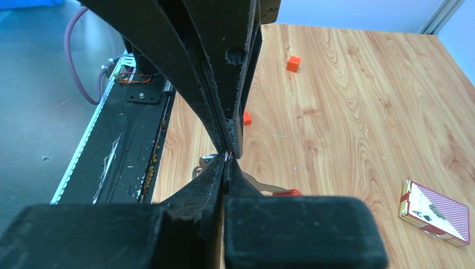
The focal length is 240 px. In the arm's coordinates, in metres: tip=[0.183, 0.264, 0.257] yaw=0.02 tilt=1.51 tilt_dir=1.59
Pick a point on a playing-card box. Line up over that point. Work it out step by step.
Playing-card box: pixel (437, 214)
Where the gripper would land: (225, 162)
Gap right in the picture ≈ 0.343 m
Gap up in the picture ≈ 0.044 m, ignoring height (the point only appears below the landing spot because of the viewpoint)
Picture right, in the arm's axes = (cos(yaw), sin(yaw)) = (cos(0.02), sin(0.02)) = (1.000, 0.020)
Picture up, in the arm's axes = (-sin(yaw), cos(yaw)) = (-0.020, 1.000)
Move = gap right × picture right + gap up × picture up = 0.343 × (1.000, 0.020) + 0.044 × (-0.020, 1.000) = (0.342, 0.051) m
New position = tip + move = (0.183, 0.264) + (0.342, 0.051) = (0.525, 0.315) m
Distance to move = √(0.342² + 0.051²) = 0.346 m
Lined up to begin with (within 0.02 m)? 0.346 ≥ 0.02, so no
